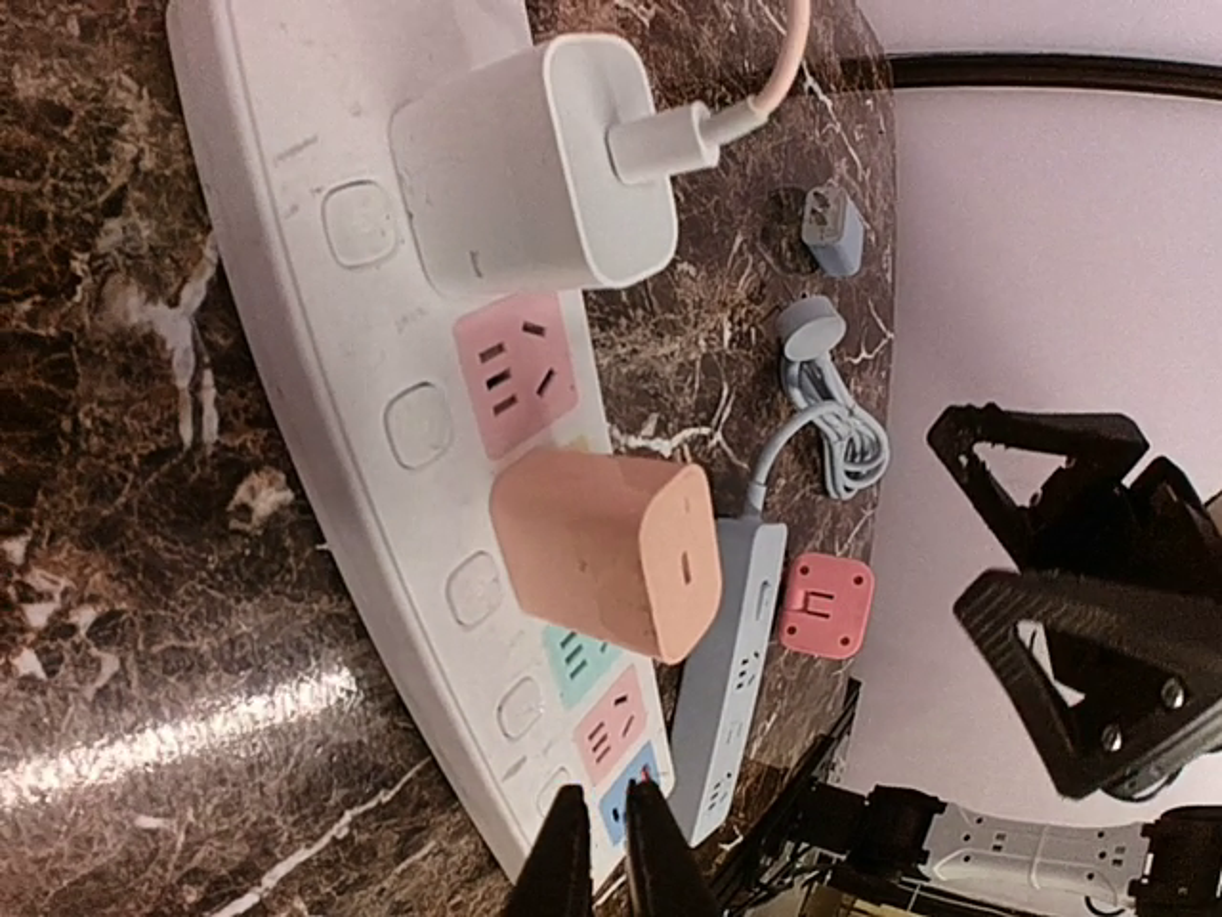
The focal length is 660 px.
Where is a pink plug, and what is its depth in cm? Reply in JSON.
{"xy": [611, 554], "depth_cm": 12.8}
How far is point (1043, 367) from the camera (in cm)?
57.3
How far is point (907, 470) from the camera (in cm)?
67.4
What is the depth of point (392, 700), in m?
0.168
